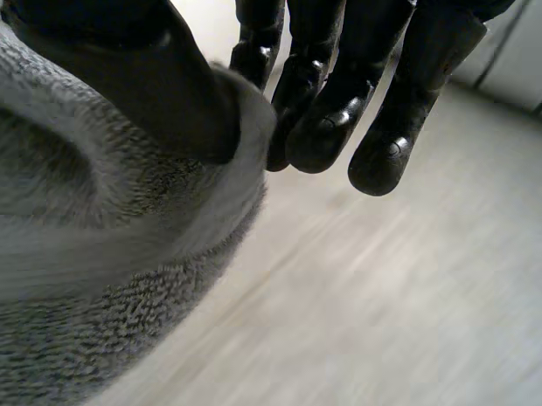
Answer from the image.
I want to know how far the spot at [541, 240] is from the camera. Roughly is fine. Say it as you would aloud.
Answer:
seventy centimetres
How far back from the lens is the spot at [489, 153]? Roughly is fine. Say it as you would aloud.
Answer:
eighty-six centimetres
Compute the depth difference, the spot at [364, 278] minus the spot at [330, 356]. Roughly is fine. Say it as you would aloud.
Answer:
nine centimetres
